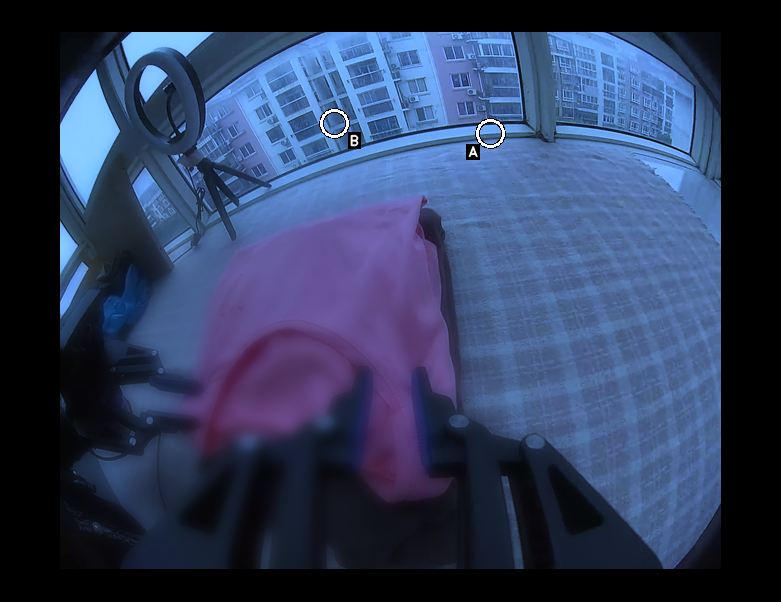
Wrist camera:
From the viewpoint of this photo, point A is 38.9 centimetres away.
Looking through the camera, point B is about 42.6 centimetres away.
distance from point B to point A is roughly 32.2 centimetres
